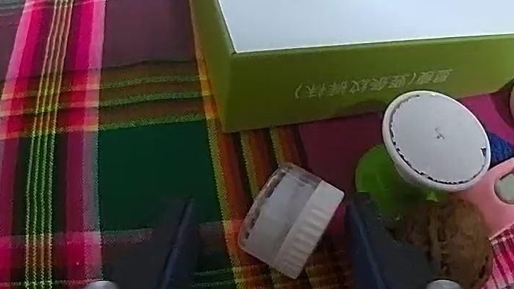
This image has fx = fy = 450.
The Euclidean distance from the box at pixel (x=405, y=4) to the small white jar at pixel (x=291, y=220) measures 139 mm.
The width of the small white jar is 19 mm.
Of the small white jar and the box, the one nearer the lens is the small white jar.
